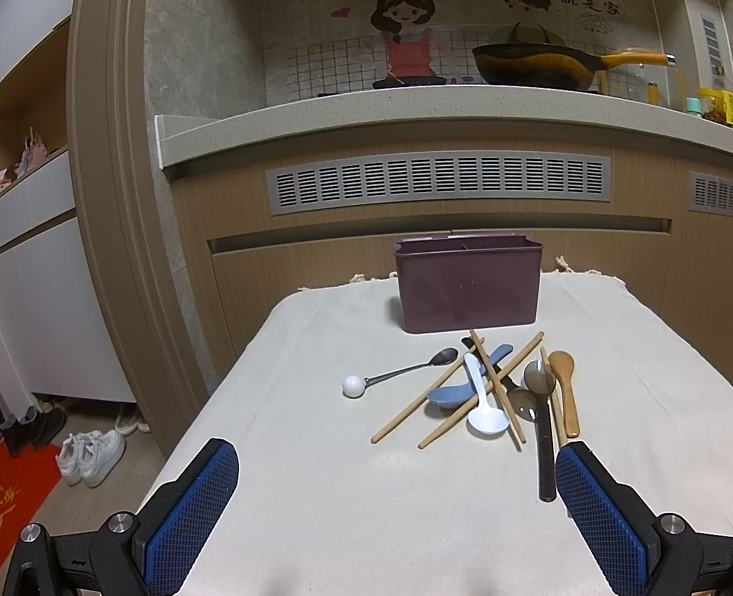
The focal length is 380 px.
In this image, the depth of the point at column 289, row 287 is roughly 681 millimeters.
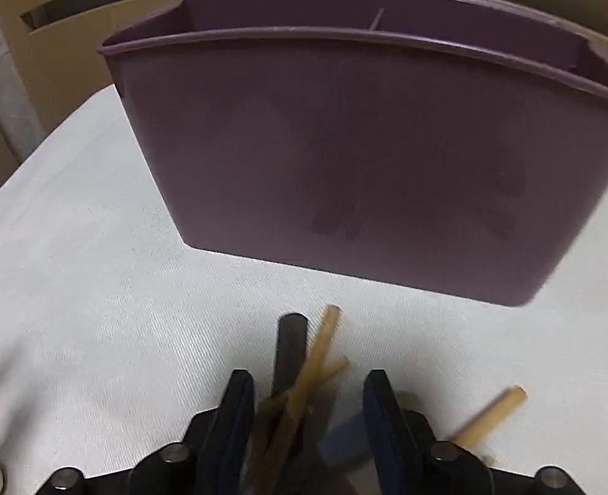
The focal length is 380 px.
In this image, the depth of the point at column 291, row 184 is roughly 132 millimeters.
